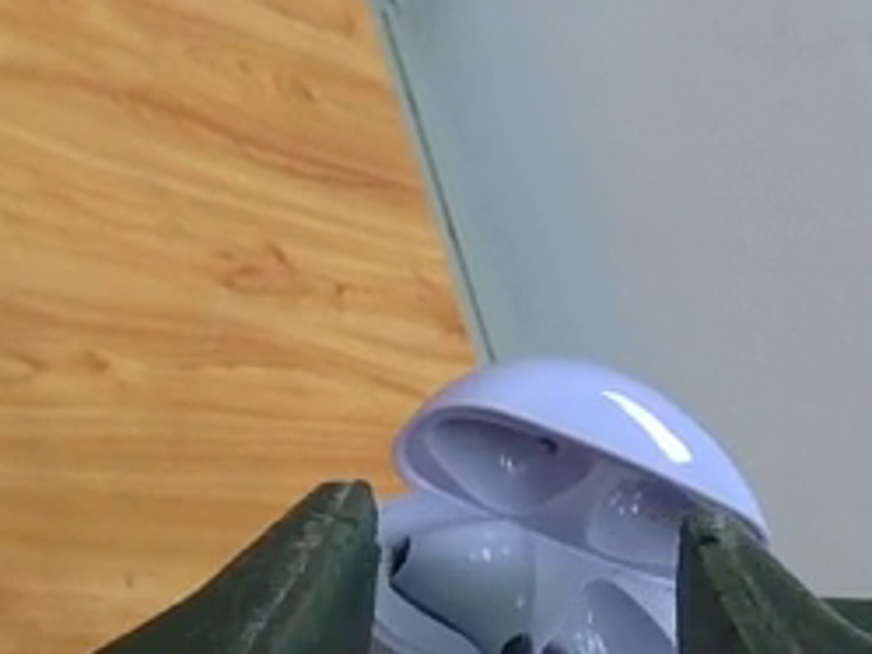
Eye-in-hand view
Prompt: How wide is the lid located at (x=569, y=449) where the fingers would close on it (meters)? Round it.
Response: approx. 0.02 meters

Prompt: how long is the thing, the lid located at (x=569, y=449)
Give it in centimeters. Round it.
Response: approx. 4 centimeters

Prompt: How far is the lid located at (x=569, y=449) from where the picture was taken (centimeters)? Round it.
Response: approx. 16 centimeters

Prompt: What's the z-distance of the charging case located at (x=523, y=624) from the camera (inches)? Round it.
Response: approx. 6 inches

